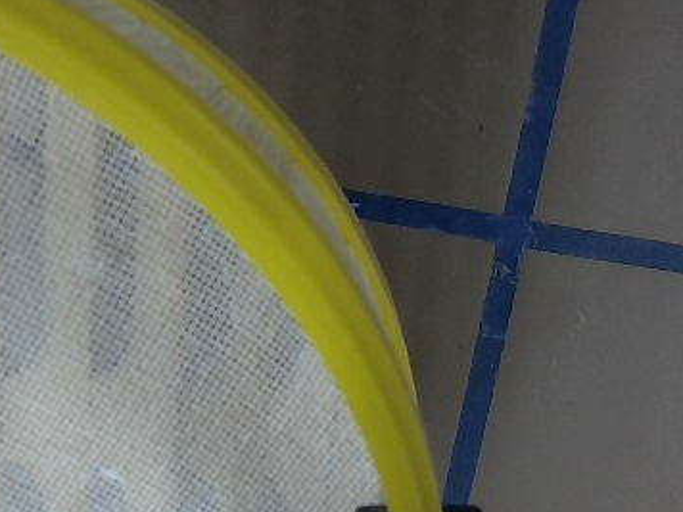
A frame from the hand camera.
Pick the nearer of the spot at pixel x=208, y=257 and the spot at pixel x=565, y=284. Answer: the spot at pixel x=208, y=257
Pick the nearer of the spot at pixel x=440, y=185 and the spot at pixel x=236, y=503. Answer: the spot at pixel x=236, y=503
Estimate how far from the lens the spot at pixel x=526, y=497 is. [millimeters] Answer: approximately 336 mm
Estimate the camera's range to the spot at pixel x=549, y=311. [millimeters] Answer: approximately 313 mm
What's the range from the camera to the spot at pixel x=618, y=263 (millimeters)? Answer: approximately 307 mm
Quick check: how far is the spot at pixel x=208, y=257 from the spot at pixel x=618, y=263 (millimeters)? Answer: approximately 198 mm
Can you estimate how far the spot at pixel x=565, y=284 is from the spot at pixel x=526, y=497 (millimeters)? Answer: approximately 85 mm
